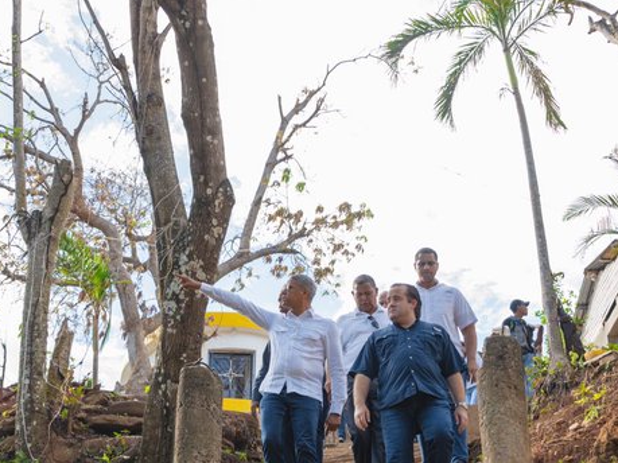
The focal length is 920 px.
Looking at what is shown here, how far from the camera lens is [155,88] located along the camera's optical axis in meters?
8.94

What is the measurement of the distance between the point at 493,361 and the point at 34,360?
6.19m

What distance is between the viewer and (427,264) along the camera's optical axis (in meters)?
7.73

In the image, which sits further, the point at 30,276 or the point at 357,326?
the point at 30,276

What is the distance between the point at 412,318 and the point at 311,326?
75cm

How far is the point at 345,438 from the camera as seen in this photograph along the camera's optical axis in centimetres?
793

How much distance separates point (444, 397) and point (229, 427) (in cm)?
476

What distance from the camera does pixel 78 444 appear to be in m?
9.44

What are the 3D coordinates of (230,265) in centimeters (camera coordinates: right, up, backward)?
(-149, -67, -1736)

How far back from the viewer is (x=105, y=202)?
1975 cm

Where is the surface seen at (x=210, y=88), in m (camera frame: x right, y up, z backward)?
(-0.88, 1.25, -8.26)

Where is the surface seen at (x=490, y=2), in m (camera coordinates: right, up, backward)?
(2.48, 3.11, -13.17)

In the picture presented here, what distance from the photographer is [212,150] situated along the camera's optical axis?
318 inches

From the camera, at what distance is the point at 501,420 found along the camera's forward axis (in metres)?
4.63

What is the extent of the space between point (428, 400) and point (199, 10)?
4.33 metres

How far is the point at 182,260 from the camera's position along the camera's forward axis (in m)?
7.91

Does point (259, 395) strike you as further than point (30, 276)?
No

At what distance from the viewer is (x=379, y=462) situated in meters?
7.27

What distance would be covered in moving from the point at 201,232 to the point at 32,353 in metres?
2.84

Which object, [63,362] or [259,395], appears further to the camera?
[63,362]

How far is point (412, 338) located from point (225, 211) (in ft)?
8.94
